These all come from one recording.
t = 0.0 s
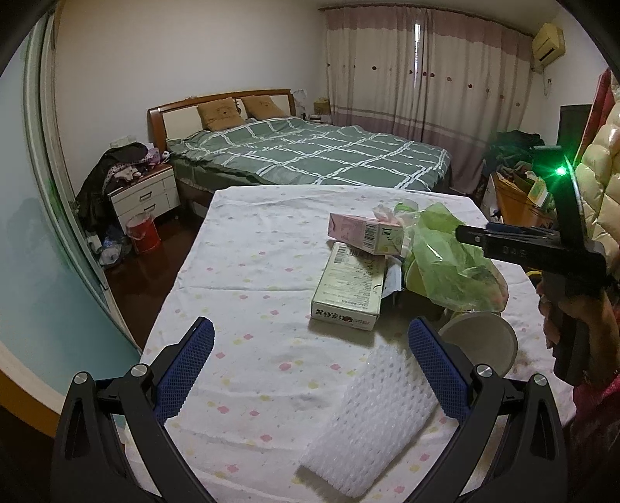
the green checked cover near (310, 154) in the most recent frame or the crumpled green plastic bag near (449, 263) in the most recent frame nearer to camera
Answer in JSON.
{"value": "crumpled green plastic bag"}
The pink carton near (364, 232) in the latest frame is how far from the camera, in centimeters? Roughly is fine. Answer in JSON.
{"value_cm": 29}
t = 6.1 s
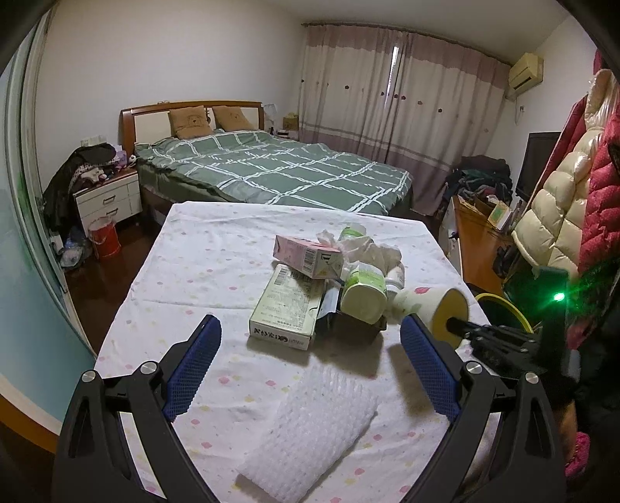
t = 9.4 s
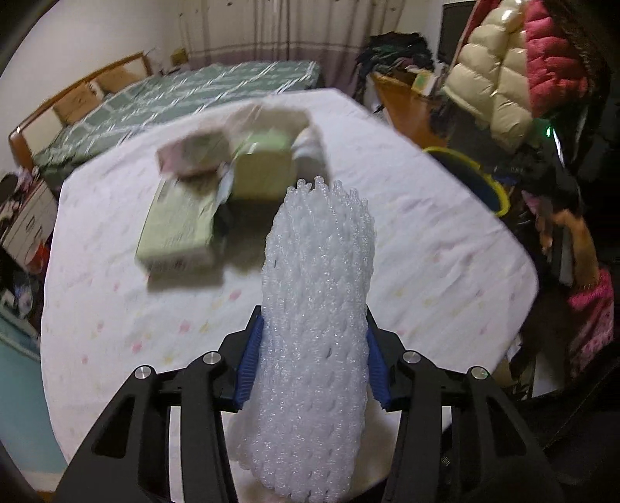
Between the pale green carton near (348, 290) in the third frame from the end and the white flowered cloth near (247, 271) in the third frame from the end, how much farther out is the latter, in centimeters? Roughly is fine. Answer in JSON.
{"value_cm": 7}
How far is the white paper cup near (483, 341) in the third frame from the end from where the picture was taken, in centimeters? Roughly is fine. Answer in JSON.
{"value_cm": 17}
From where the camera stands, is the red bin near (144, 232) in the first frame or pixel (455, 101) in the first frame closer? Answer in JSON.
{"value": "red bin near (144, 232) in the first frame"}
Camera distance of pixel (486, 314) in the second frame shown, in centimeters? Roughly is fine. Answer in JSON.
{"value_cm": 50}
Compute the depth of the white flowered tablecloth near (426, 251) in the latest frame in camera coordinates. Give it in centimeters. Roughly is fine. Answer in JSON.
{"value_cm": 22}
